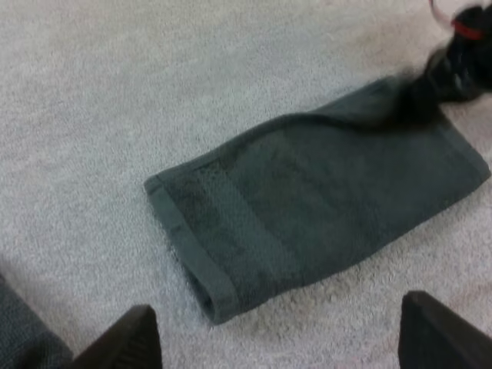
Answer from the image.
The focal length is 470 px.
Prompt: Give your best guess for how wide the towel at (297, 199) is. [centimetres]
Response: Somewhere near 14.9 centimetres.

